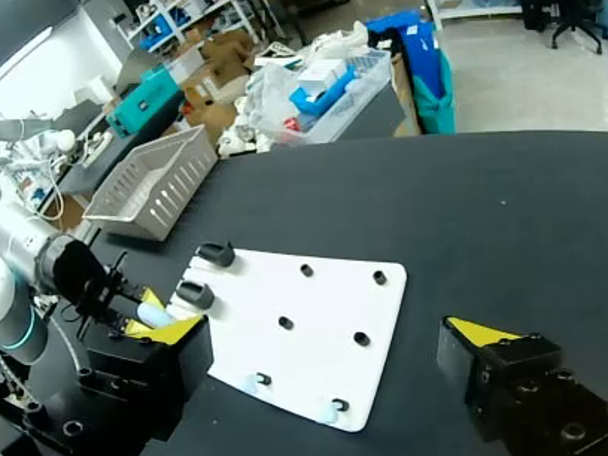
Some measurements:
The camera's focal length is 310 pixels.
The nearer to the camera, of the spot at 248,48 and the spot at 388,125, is the spot at 388,125.
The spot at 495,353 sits 7.1 centimeters from the camera.
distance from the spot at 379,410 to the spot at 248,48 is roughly 335.8 centimeters
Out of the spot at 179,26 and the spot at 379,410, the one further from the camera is the spot at 179,26.
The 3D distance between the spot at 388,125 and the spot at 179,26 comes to 396.1 centimeters.
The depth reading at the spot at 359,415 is 21.8 centimeters.
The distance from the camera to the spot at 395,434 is 20.1 centimeters.
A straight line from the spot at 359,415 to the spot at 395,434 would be 3.4 centimeters long.
